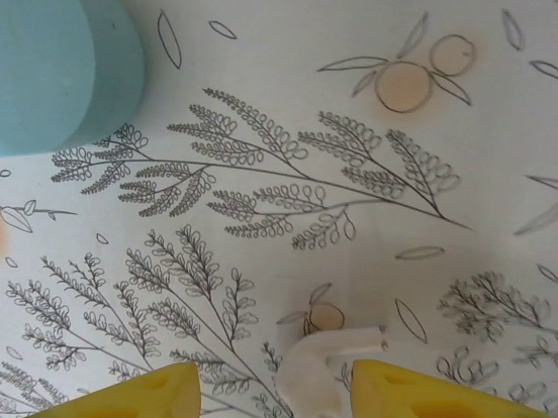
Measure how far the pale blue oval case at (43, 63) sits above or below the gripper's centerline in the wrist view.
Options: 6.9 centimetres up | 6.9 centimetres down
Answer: 6.9 centimetres up
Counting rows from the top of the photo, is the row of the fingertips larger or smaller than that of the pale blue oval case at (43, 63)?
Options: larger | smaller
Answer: larger
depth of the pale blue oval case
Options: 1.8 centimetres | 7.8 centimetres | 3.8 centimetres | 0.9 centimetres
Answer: 7.8 centimetres
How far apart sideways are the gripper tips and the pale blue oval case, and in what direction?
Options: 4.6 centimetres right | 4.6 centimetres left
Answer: 4.6 centimetres left
